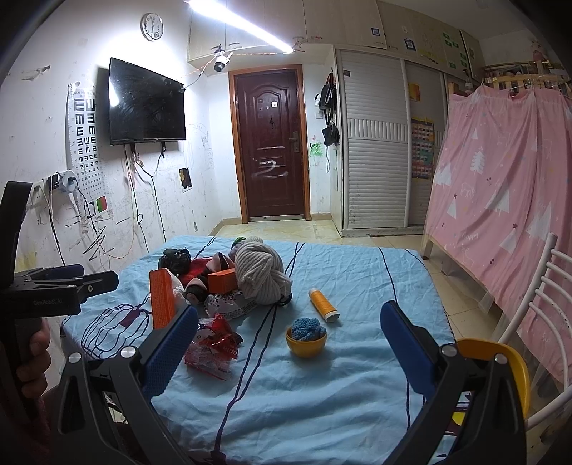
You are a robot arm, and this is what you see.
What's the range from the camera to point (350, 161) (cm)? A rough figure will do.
about 196 centimetres
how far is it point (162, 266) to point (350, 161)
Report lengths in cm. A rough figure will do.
about 202 centimetres
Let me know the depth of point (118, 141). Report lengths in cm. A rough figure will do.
about 84 centimetres
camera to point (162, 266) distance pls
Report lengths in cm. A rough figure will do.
about 31 centimetres
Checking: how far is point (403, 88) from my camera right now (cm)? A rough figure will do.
about 159 centimetres
